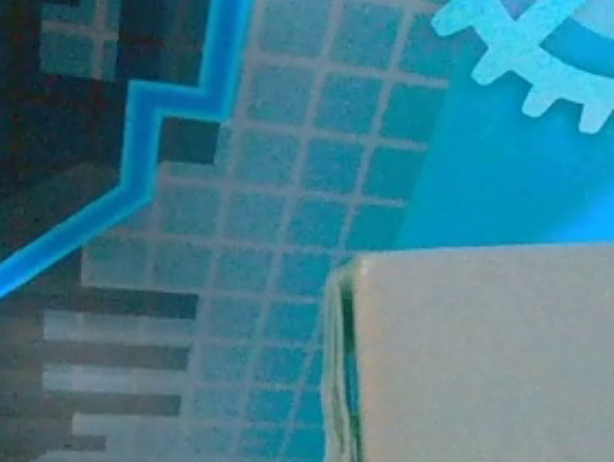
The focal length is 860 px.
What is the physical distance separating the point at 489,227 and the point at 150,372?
0.228 metres

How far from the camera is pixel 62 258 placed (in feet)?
1.569

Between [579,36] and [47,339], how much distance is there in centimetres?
34.4

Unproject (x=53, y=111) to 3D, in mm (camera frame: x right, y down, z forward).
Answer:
(-121, -57, 425)

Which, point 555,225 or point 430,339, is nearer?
point 430,339

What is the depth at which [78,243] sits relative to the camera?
47.4 centimetres

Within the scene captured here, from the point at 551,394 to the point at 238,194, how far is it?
40.5 centimetres

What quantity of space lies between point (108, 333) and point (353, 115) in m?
0.199

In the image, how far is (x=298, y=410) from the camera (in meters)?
0.579

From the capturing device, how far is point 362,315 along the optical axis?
7.4 cm

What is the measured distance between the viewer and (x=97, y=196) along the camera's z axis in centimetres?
45.8

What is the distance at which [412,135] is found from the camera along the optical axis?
0.459m

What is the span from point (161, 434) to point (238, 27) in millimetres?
292

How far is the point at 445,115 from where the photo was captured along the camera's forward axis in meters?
0.454

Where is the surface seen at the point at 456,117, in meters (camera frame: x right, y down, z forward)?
(0.080, -0.060, 0.455)

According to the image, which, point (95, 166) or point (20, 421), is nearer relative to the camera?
point (95, 166)

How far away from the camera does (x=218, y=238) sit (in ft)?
1.586

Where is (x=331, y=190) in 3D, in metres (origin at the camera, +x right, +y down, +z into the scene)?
(0.014, -0.022, 0.473)

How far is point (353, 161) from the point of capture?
464 millimetres

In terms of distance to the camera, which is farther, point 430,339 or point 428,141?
point 428,141

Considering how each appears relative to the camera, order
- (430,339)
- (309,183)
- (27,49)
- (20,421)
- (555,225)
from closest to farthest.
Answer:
(430,339), (27,49), (309,183), (555,225), (20,421)

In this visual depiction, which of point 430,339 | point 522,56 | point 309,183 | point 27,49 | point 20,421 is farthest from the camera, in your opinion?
point 20,421
